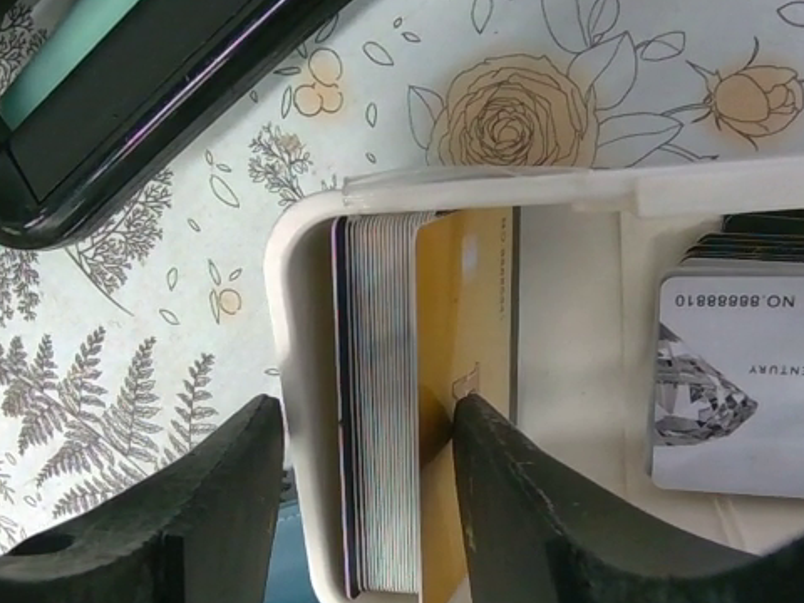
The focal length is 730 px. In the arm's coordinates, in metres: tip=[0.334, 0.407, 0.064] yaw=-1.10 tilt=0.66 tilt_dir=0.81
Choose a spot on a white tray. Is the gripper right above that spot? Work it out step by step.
White tray: at (587, 305)
Going straight down, the gripper lands at: (366, 407)
Gap right in the picture ~ 0.044 m
Gap up in the picture ~ 0.011 m
Picture right, in the arm's axes = (cos(yaw), sin(yaw)) = (cos(-1.10), sin(-1.10)) = (0.454, -0.891)
Picture up, in the arm's axes = (-sin(yaw), cos(yaw)) = (0.891, 0.454)
Move = gap right * picture right + gap up * picture up = 0.044 * (0.454, -0.891) + 0.011 * (0.891, 0.454) = (0.030, -0.034) m
Goal = tip + move = (0.334, 0.407) + (0.030, -0.034) = (0.364, 0.373) m
Distance to move = sqrt(0.030**2 + (-0.034)**2) = 0.045 m
Lined up (within 0.02 m)? 0.045 >= 0.02, so no
